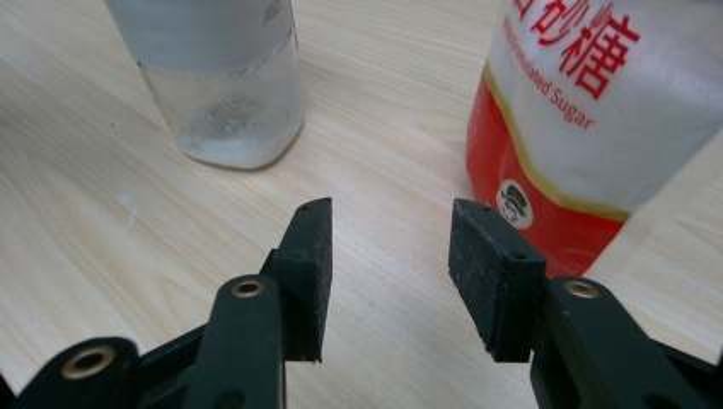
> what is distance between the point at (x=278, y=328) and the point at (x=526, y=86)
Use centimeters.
12.9
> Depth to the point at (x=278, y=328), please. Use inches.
2.4
